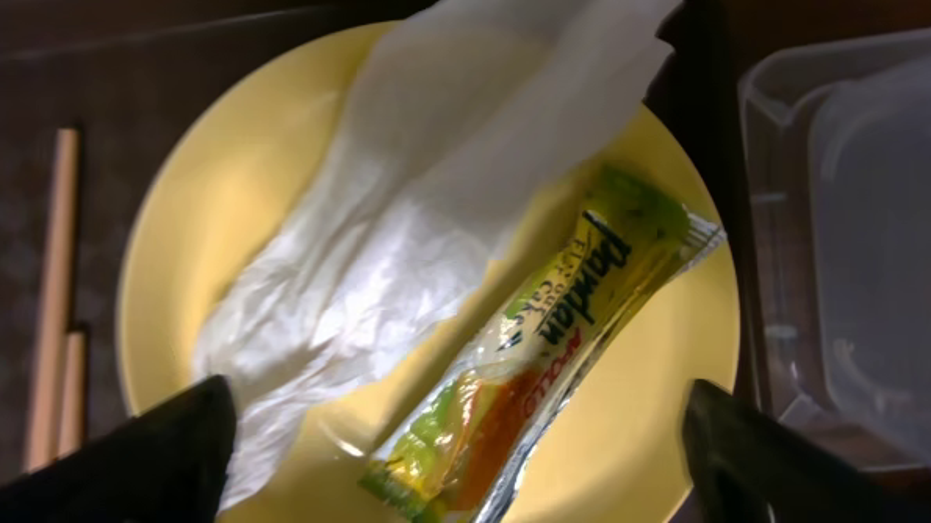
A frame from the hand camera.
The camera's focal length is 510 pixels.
In the eye-in-hand camera, how far vertically is the white napkin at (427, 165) from the gripper's approach line? Use centimetres. Leave out the unit. Count up as positive.
Answer:
3.0
Which is nearer to the fingers' tips: the yellow plate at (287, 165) or the green-yellow wrapper?
Answer:
green-yellow wrapper
Exercise: find the lateral displacement from the fingertips to the white napkin. Use centimetres. Leave out the unit. Count right as positive.
Answer:
-0.7
If we only count the gripper's forward direction, how far is the white napkin from the fingertips? Use centimetres. Leave out the unit.
Answer:
6.9
